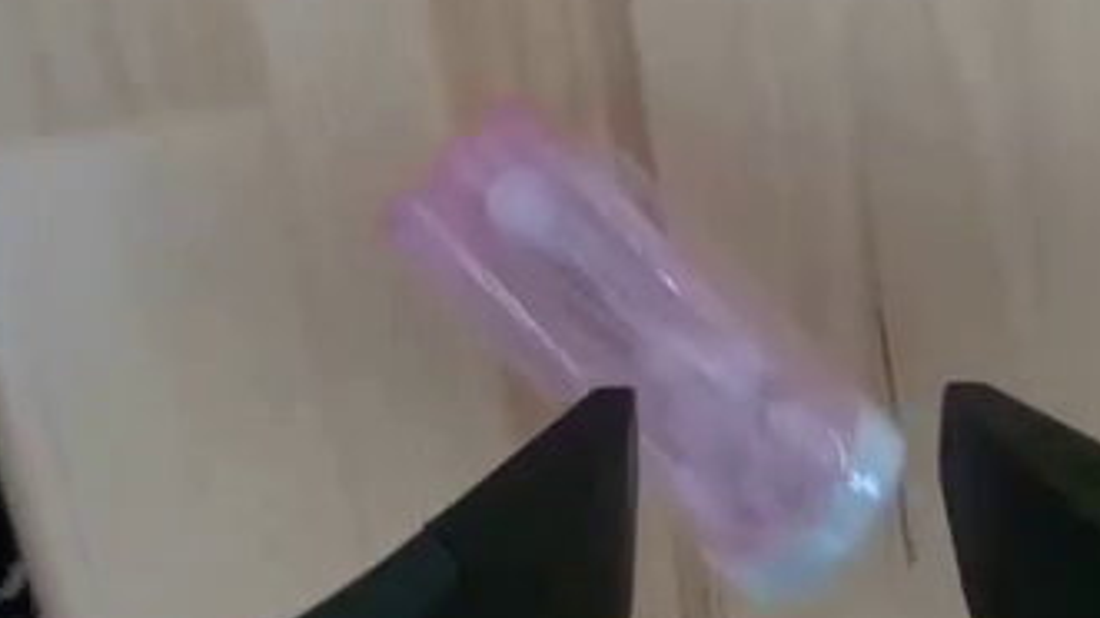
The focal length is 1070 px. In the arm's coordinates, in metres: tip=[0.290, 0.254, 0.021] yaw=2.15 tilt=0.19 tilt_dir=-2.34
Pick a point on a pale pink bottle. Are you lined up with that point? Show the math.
Pale pink bottle: at (626, 337)
Where the gripper would land: (780, 375)
Error right in the image: about -0.019 m
Error up in the image: about 0.004 m
Image right, in the arm's axes = (cos(yaw), sin(yaw)) = (cos(2.15), sin(2.15)) = (-0.547, 0.837)
Image up, in the arm's axes = (-sin(yaw), cos(yaw)) = (-0.837, -0.547)
Move = error right * image right + error up * image up = -0.019 * (-0.547, 0.837) + 0.004 * (-0.837, -0.547) = (0.007, -0.018) m
Target = tip + move = (0.290, 0.254) + (0.007, -0.018) = (0.297, 0.236) m
Length of the move = sqrt(0.007^2 + (-0.018)^2) = 0.019 m
Lined up (within 0.02 m)? 0.019 < 0.02, so yes
